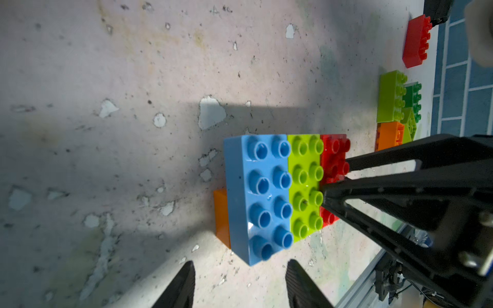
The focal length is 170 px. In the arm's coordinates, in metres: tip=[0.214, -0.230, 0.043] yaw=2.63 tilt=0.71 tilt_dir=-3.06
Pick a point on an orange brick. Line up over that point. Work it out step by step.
Orange brick: pixel (219, 194)
Where the gripper would land: (234, 256)
Offset right in the image ≈ 0.000 m
Offset up in the image ≈ 0.031 m
Image right, in the arm's axes = (cos(yaw), sin(yaw)) = (cos(2.63), sin(2.63)) = (-0.872, 0.490)
Image up, in the arm's axes = (-sin(yaw), cos(yaw)) = (-0.490, -0.872)
Move = offset right · image right + offset up · image up = 0.000 · (-0.872, 0.490) + 0.031 · (-0.490, -0.872) = (-0.015, -0.027) m
Target = tip + move = (0.214, -0.230) + (-0.015, -0.027) = (0.199, -0.257) m
Distance to move = √((-0.015)² + (-0.027)²) = 0.031 m
Already lined up (within 0.02 m)? 0.031 ≥ 0.02, so no
